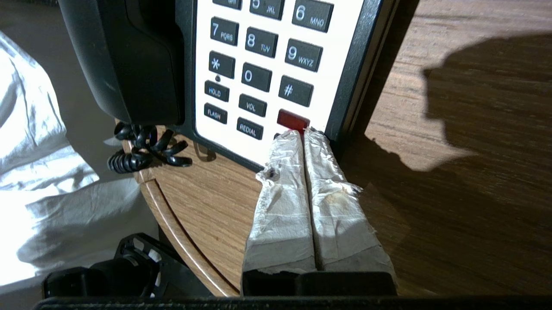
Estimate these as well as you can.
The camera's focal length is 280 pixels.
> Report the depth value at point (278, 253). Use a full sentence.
In camera coordinates, point (278, 253) has a depth of 2.7 inches.
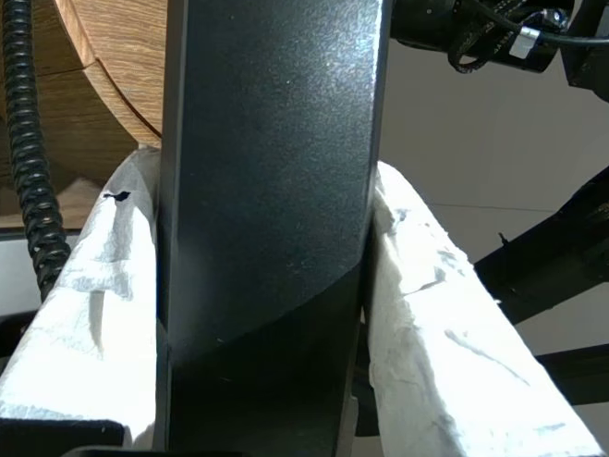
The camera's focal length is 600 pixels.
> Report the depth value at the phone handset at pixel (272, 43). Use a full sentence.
In camera coordinates, the phone handset at pixel (272, 43) has a depth of 4.2 inches.
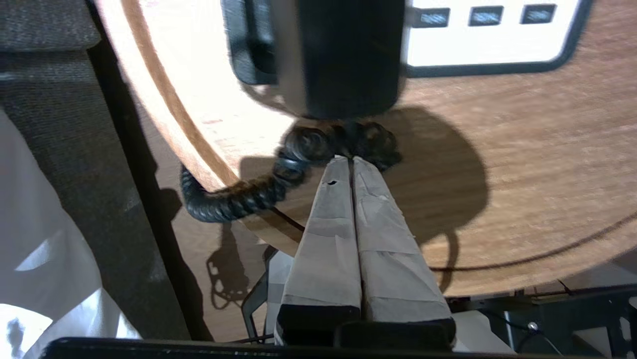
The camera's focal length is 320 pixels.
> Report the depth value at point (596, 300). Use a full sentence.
In camera coordinates, point (596, 300) has a depth of 17.1 inches.
